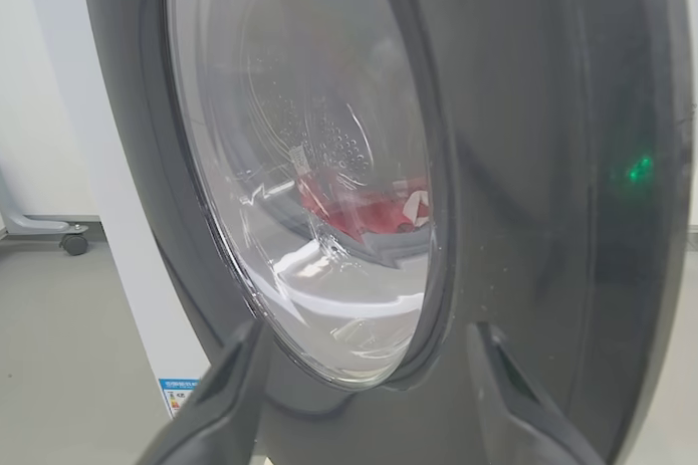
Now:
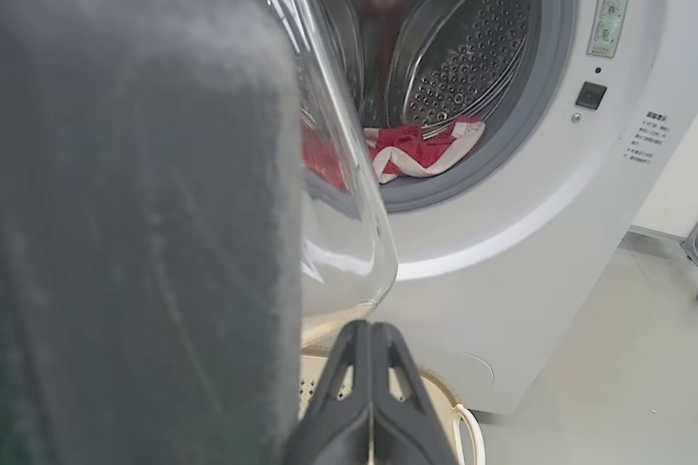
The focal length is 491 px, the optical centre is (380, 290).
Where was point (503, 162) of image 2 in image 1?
hidden
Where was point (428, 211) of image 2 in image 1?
hidden
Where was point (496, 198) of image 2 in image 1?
hidden
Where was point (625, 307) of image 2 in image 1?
out of view
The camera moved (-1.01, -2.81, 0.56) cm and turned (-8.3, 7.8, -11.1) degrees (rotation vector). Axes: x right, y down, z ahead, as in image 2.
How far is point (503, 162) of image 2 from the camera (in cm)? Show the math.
Same point in image 1: hidden, so can't triangulate
Depth by eye: about 45.7 cm
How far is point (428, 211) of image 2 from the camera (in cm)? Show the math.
Same point in image 1: hidden, so can't triangulate
Depth by eye: about 49.1 cm
